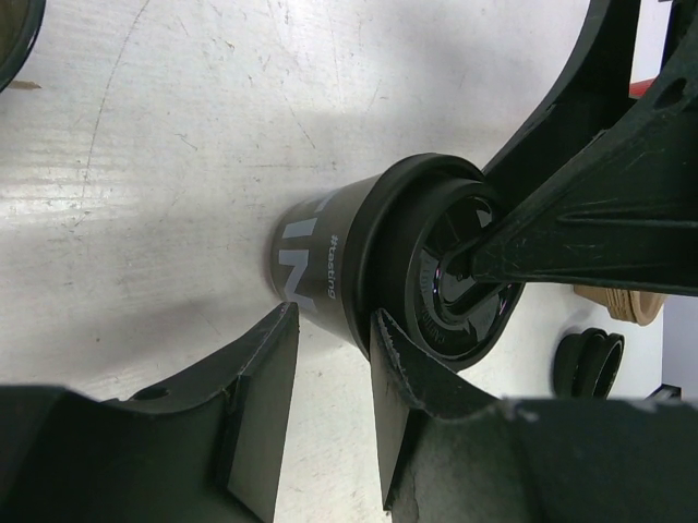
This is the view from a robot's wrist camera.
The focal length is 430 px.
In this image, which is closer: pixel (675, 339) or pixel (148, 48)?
Pixel (148, 48)
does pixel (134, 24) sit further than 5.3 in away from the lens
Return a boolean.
True
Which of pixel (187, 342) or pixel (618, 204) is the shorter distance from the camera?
Pixel (618, 204)
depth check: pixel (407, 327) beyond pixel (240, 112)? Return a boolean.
False
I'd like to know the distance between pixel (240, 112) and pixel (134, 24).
~2.2 in
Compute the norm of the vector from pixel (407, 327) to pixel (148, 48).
~6.4 in
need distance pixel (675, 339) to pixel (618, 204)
~26.6 in
